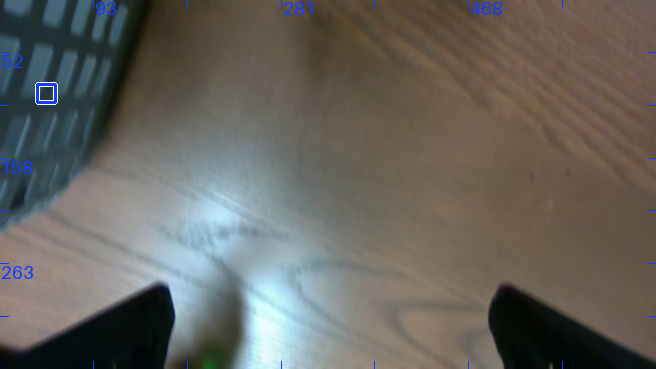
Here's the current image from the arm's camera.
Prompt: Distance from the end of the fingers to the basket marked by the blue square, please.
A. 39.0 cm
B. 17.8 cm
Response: B

